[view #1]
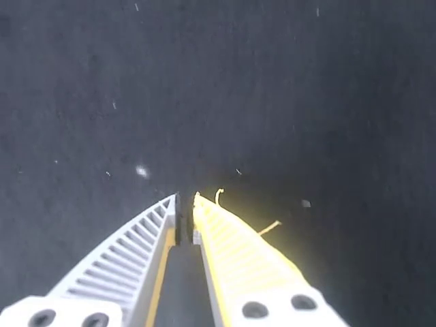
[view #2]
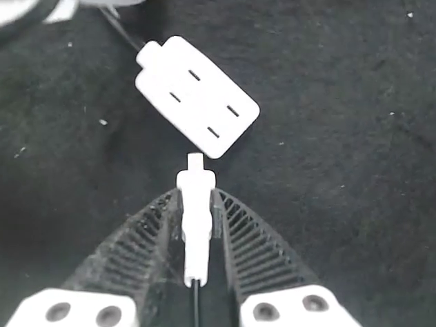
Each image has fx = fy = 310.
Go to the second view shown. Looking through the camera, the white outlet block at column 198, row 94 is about 0.13m away.
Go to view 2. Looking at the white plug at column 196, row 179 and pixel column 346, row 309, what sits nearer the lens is the white plug at column 196, row 179.
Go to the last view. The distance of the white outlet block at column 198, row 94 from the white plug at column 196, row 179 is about 0.03m.
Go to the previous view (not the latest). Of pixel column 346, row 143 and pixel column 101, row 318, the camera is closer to pixel column 101, row 318.
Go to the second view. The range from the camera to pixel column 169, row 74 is 0.13m.
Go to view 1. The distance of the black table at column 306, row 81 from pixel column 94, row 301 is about 0.14m.
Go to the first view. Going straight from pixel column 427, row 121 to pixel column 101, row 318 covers 0.17m.
